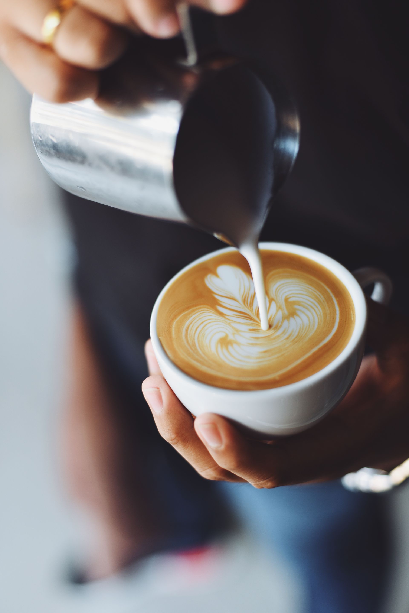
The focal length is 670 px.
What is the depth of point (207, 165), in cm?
29.5
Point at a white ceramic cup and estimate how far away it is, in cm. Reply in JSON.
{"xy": [286, 397], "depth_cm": 30.3}
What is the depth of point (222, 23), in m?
0.422
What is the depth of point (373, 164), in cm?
44.4
